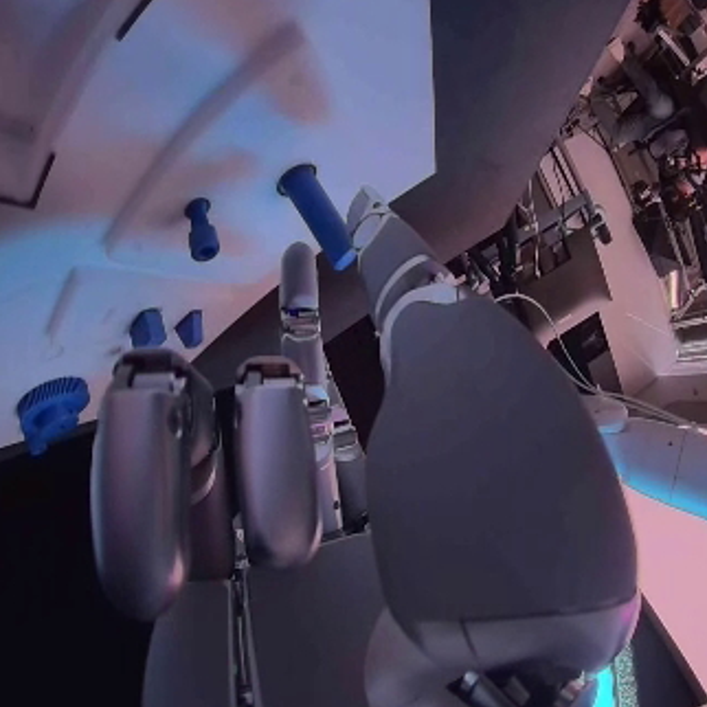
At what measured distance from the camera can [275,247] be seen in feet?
0.64

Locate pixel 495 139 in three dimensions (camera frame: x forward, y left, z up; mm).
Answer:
(210, -118, 151)

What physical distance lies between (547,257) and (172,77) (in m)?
1.53

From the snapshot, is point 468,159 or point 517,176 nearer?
point 468,159

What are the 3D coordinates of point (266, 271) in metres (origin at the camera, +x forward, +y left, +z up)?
(0.220, 0.067, 0.050)

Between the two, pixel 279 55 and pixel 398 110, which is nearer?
pixel 279 55

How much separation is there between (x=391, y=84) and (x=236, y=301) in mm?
177

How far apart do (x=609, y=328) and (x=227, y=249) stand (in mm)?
3255

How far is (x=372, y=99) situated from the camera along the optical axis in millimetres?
121

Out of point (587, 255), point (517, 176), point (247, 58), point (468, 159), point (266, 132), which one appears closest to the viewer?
point (247, 58)

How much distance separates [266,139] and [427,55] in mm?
80

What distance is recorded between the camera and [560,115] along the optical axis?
202 mm

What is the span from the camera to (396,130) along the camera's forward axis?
151 mm

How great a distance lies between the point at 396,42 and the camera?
96 millimetres

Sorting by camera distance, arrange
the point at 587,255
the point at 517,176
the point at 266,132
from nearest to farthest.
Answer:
the point at 266,132 → the point at 517,176 → the point at 587,255

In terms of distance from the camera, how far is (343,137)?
135 mm

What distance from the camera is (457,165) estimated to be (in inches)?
9.09

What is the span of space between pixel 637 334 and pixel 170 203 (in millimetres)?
3506

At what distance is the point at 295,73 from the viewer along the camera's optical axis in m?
0.09

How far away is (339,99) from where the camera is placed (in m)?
0.11

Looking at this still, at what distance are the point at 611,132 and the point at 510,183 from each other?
2.47 meters

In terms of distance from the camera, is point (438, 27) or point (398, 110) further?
point (398, 110)

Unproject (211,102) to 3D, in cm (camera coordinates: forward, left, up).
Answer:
(8.2, 5.1, 6.8)
